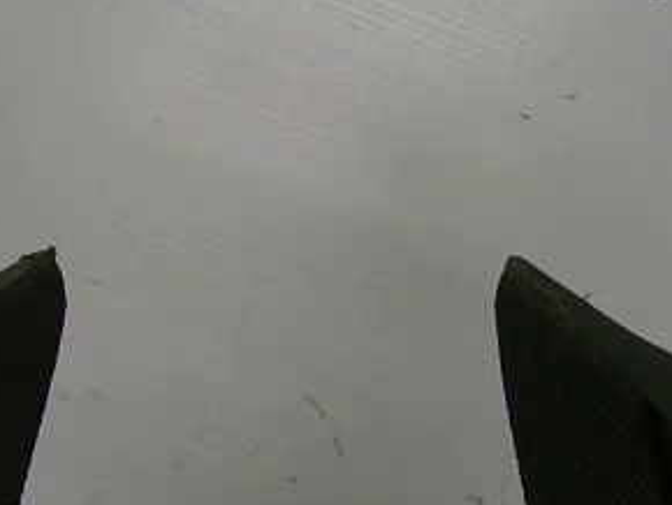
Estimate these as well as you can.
Looking at this photo, what's the depth of the point at (x=214, y=40)? Measure in mm.
about 407 millimetres
Could you estimate how far the point at (x=346, y=8) is from the camera? Measure in mm.
about 401 millimetres
Quick check: how far is the point at (x=19, y=209) from the point at (x=214, y=40)? Measure in mm.
about 121 millimetres
From this vantage point, how far off is the point at (x=209, y=66)? Measure in mm.
about 408 millimetres
Tell me how far into the scene the point at (x=656, y=96) sits, measured from the camera. Measure in mm.
about 397 millimetres
How far back from the lens is the point at (x=174, y=353)? Measure in mm.
about 423 millimetres
What distance is the point at (x=476, y=471) from the camera at? Measure in mm.
about 420 millimetres
Estimate how far the point at (x=346, y=8) lies from the point at (x=209, y=66) in the physical scene. Measure in mm.
about 67 millimetres
